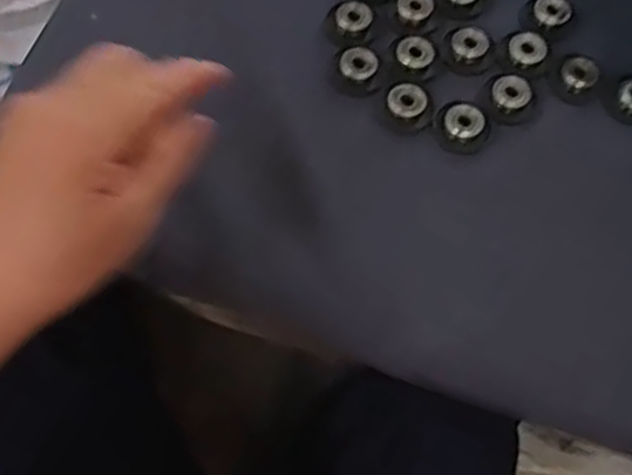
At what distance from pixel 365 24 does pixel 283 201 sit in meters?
0.12

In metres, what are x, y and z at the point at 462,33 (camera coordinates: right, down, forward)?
(0.087, -0.121, 0.454)

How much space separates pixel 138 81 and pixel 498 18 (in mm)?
256

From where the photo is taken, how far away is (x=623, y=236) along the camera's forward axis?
405 mm

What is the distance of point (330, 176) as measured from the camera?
0.43m

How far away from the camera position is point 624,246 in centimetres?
40.3

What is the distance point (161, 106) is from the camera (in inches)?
12.59

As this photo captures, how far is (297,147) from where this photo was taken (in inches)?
16.95

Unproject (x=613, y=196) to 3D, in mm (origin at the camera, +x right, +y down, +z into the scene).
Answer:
(159, -22, 413)

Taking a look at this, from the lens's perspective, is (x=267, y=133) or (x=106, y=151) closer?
(x=106, y=151)

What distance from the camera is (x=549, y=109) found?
44.1 cm

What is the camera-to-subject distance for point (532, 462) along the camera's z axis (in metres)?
0.85

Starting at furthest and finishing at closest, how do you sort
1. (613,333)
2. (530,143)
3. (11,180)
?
1. (530,143)
2. (613,333)
3. (11,180)

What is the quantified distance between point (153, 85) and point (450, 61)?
207 millimetres

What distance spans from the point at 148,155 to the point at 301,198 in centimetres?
12.5

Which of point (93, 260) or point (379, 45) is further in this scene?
point (379, 45)

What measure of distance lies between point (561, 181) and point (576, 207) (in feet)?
0.06

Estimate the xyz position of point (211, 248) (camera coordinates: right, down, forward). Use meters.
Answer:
(-0.056, 0.005, 0.423)

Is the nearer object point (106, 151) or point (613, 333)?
point (106, 151)

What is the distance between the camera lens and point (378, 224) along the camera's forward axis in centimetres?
42.6

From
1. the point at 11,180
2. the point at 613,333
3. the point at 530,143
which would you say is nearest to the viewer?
the point at 11,180

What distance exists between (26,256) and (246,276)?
144 mm

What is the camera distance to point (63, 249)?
30.7 cm
